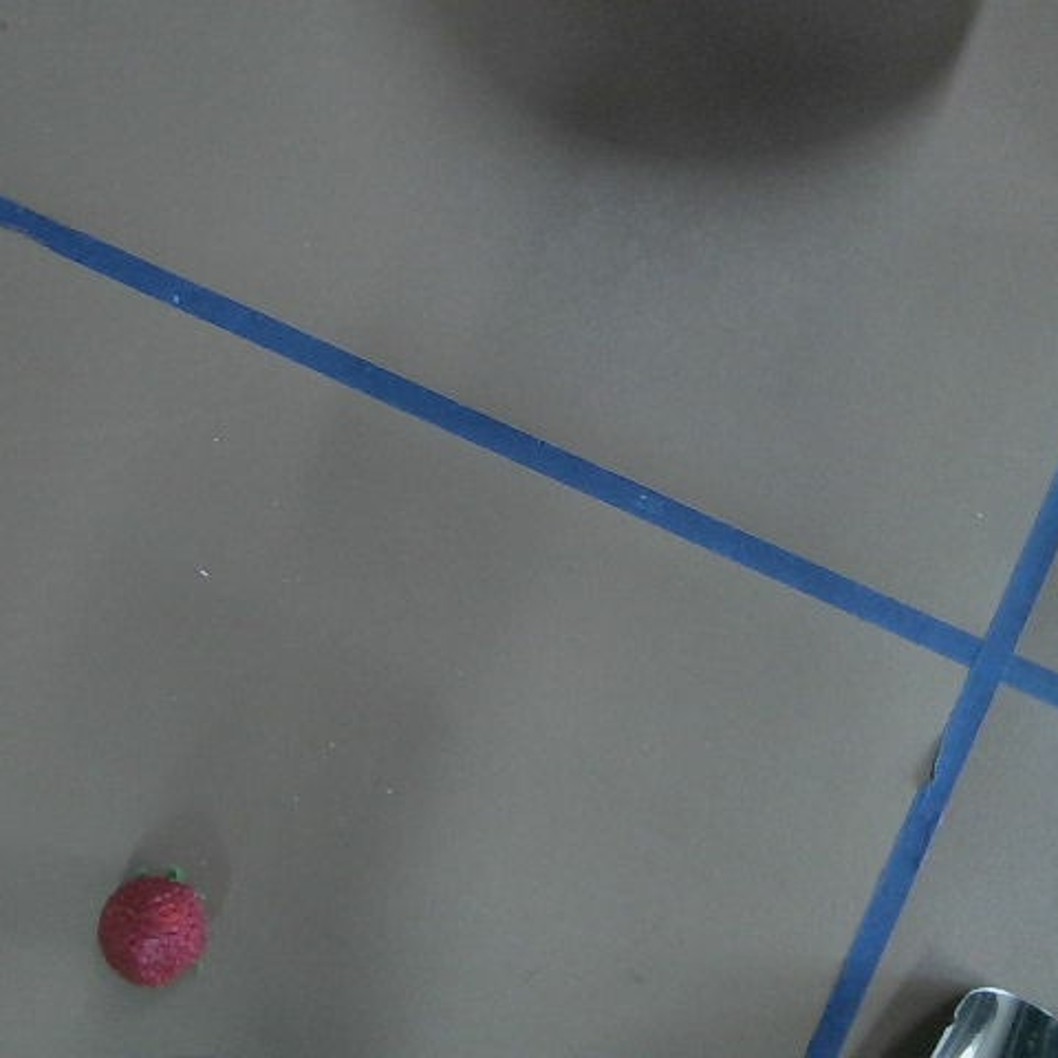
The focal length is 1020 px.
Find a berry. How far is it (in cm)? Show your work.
Pixel: (150, 929)
Edge pixels: (113, 893), (197, 961)
Apparent size = √((197 - 113)² + (961 - 893)²) = 108 px
True size ≈ 3.2 cm
Distance from the camera = focal length × true size / apparent size = 1020 × 3.2 / 108 = 30.2 cm
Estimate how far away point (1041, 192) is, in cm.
33.1
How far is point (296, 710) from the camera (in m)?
0.322
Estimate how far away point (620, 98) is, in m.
0.333
